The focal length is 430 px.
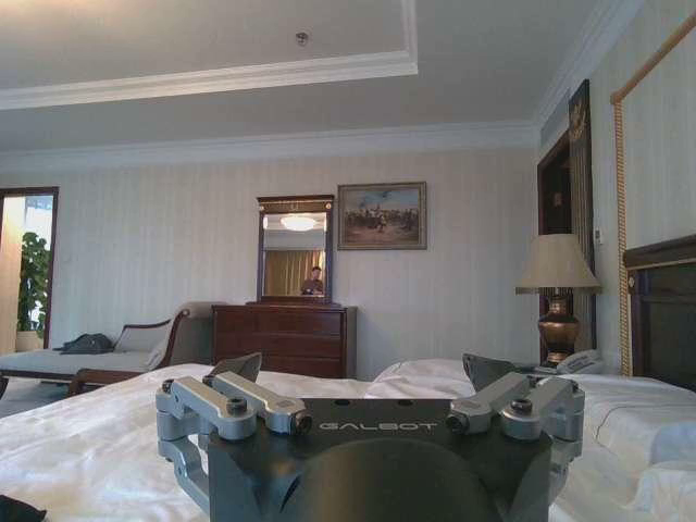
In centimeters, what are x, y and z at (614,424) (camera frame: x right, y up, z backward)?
(71.7, -42.6, -111.7)

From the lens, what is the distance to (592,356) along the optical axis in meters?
1.955

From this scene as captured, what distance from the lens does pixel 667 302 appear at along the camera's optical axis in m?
1.540

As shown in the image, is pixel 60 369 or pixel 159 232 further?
pixel 159 232

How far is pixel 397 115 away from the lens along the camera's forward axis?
136.00 inches

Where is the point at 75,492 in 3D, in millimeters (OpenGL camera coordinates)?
(-485, -416, -770)

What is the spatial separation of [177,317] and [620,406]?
9.477 feet

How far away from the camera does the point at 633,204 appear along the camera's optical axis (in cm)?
187.2

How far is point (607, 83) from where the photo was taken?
84.49 inches

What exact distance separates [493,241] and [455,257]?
0.330m

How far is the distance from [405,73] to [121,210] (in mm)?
3028

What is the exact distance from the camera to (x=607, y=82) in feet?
7.041

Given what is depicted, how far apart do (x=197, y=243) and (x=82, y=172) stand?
1505mm

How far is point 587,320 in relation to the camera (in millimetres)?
2359

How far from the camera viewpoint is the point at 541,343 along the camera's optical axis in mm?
3346

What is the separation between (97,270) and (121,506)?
4.025 m

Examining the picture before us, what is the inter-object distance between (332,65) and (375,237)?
142.8 centimetres

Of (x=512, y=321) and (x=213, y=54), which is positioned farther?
(x=512, y=321)

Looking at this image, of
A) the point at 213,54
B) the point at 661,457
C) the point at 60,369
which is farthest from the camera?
the point at 60,369

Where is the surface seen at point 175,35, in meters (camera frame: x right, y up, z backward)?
(-1.022, 1.394, -2.594)

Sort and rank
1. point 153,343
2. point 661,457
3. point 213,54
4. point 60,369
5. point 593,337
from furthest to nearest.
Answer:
point 153,343
point 60,369
point 213,54
point 593,337
point 661,457

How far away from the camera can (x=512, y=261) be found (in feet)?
11.395

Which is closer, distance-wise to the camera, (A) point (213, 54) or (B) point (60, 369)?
(A) point (213, 54)
